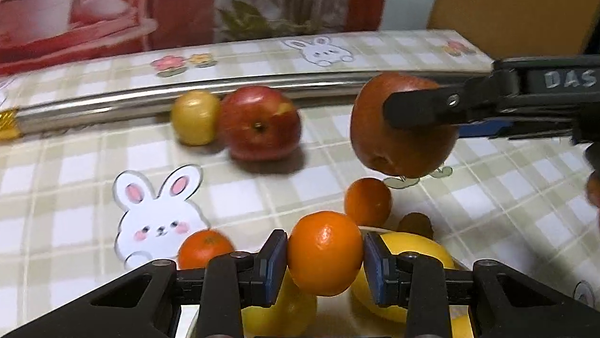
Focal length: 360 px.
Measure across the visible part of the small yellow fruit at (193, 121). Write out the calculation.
Real size ≈ 4.7 cm
Edge pixels: (191, 146), (197, 90)
Size in the image = √((197 - 191)² + (146 - 90)²) = 56 px
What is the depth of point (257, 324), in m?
0.14
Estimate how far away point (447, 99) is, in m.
0.14
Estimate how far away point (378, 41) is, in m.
0.53
